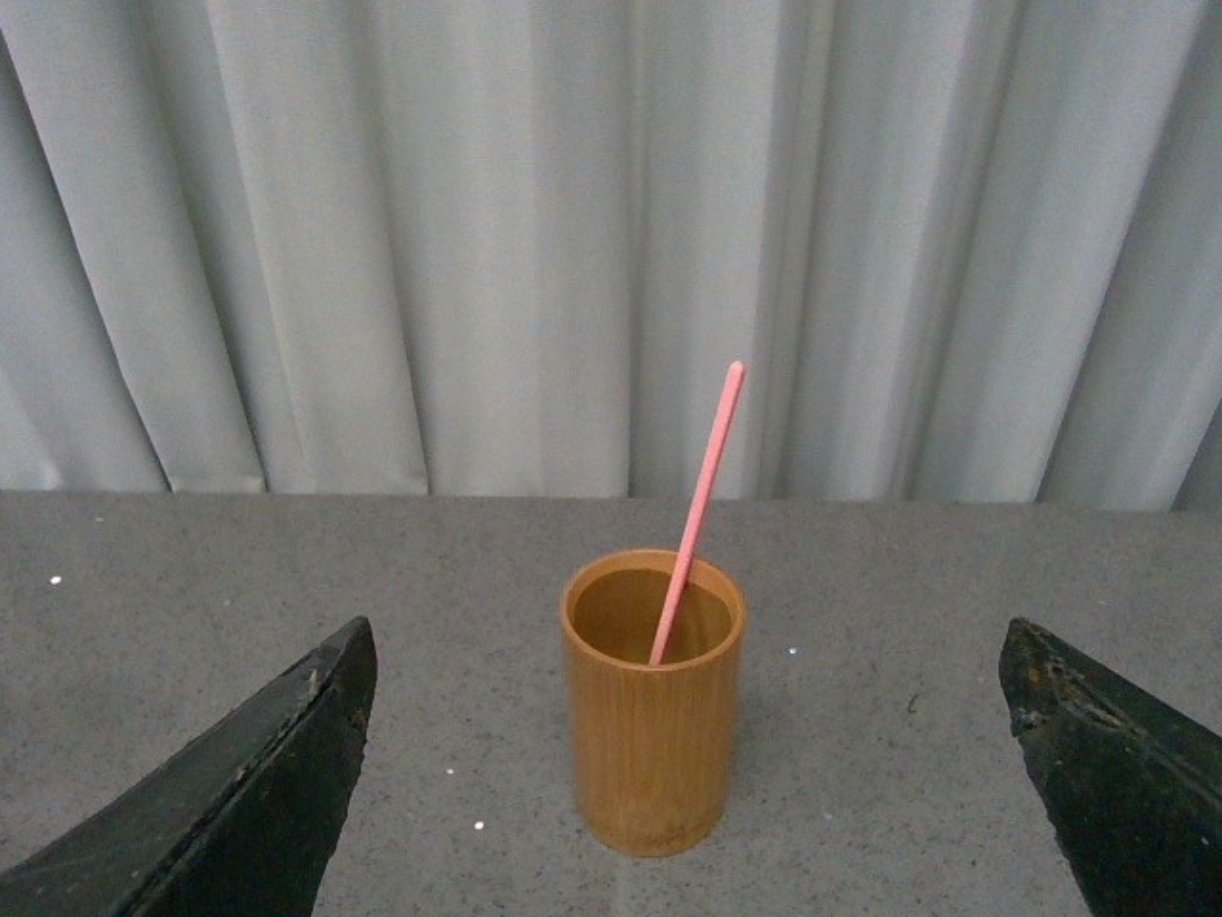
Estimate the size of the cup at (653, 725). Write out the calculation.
True span ~ 14.8 cm
Edges: (653, 549), (653, 854)
Apparent span = 854 - 549 = 305 px
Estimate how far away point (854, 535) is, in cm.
60.6
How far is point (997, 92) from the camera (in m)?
0.53
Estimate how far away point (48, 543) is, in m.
0.59
